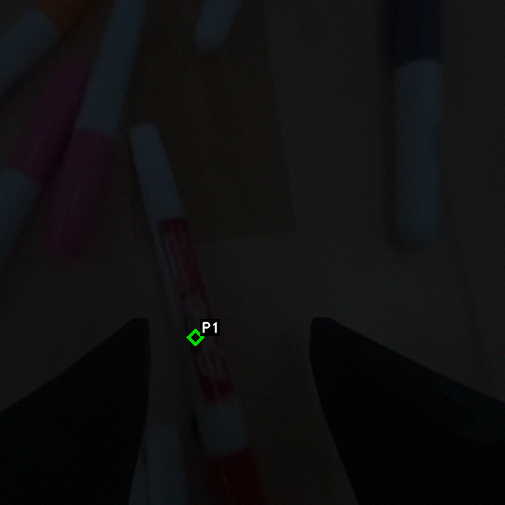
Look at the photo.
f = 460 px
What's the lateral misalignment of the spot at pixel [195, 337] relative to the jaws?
left 0.8 cm

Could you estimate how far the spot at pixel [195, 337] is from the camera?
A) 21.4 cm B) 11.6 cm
B

